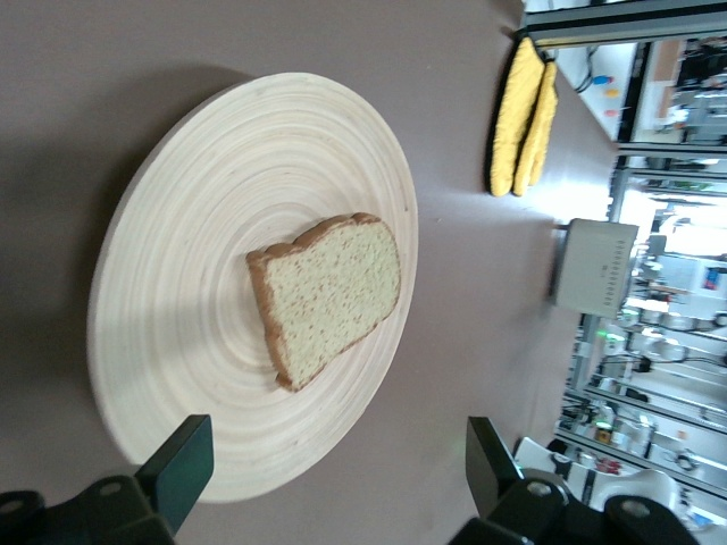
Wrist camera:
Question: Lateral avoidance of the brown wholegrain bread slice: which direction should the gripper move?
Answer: Right

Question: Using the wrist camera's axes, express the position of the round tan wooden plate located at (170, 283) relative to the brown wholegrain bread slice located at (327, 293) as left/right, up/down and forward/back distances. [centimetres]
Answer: 8.2 centimeters to the left; 1.0 centimeters up; 10.3 centimeters back

